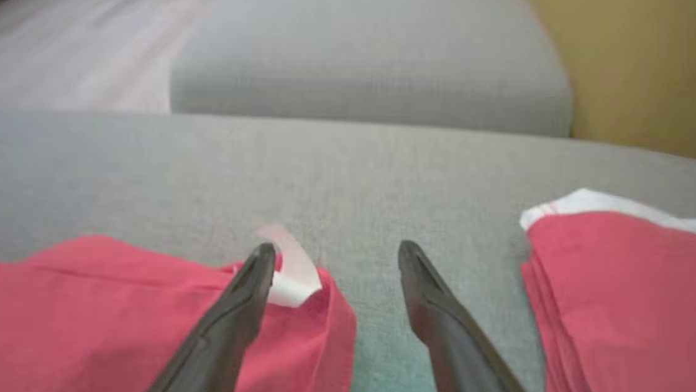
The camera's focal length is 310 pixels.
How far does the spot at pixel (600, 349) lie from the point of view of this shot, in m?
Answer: The camera is separated from the spot at pixel (600, 349) by 0.118m.
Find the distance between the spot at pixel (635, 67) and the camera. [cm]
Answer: Along the camera's viewing axis, the spot at pixel (635, 67) is 37.7cm out.
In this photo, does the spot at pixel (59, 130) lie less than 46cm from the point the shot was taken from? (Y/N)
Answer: Y.
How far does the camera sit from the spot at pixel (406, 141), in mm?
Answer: The spot at pixel (406, 141) sits 263mm from the camera.
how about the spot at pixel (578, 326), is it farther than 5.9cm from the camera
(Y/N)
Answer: Y.
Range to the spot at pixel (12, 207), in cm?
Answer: The estimated depth of the spot at pixel (12, 207) from the camera is 19.1cm.
